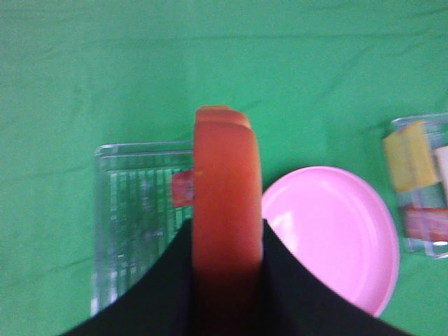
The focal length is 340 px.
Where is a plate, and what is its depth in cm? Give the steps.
Location: (330, 218)
Edge pixels: (283, 177), (396, 279)
Size in pixels = sqrt((396 - 283)^2 + (279 - 177)^2) = 152 px
Actual size: about 19.8 cm
Distance = focal length * actual size / size in pixels = 340 * 19.8 / 152 = 44.3 cm
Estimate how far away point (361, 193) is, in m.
0.47
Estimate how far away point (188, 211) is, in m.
0.43
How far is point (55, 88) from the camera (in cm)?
42.1
